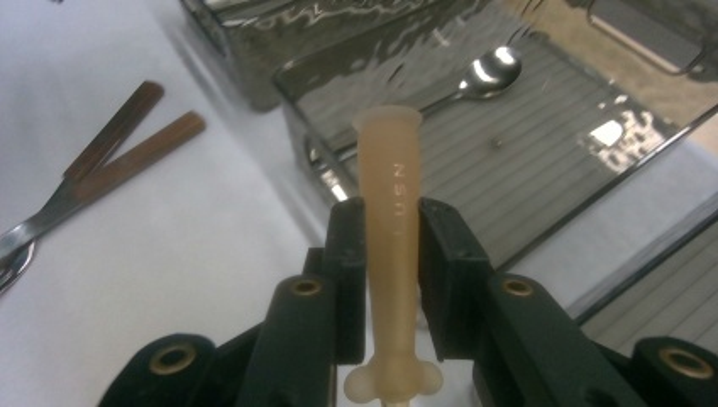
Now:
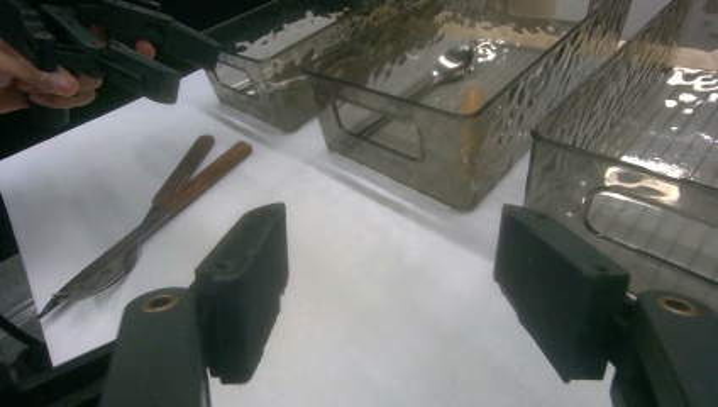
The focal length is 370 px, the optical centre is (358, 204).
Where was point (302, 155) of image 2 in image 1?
[263, 158]
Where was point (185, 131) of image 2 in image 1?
[132, 57]
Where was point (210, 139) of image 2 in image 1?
[158, 90]
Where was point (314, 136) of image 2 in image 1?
[283, 132]
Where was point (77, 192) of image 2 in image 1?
out of view
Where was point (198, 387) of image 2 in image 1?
on the gripper
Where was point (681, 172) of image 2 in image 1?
hidden
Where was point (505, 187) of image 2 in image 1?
hidden
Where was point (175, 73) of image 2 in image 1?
moved
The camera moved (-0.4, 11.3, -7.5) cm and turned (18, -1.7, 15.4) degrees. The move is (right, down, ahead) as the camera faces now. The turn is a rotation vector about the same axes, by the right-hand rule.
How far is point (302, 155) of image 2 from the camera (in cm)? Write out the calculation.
Same point in image 1: (263, 158)
Lens distortion: small
Without the rotation = (263, 158) rotated by (-18, 1.7, -15.4) degrees = (280, 300)
Shift in y = 300 - 155 = 145 px
Pixels from centre = 300 - 204 = 96 px
Depth = (focal length × move down - pixels from centre × move ahead) / shift = (370 × 11.3 - 96 × (-7.5)) / 145 = (4181 - (-720)) / 145 = 4901 / 145 = 33.8 cm
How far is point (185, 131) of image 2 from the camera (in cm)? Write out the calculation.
Same point in image 1: (132, 57)
Lens distortion: small
Without the rotation = (132, 57) rotated by (-18, 1.7, -15.4) degrees = (143, 239)
Shift in y = 239 - 131 = 108 px
Pixels from centre = 239 - 204 = 35 px
Depth = (focal length × move down - pixels from centre × move ahead) / shift = (370 × 11.3 - 35 × (-7.5)) / 108 = (4181 - (-262.5)) / 108 = 4443.5 / 108 = 41.1 cm
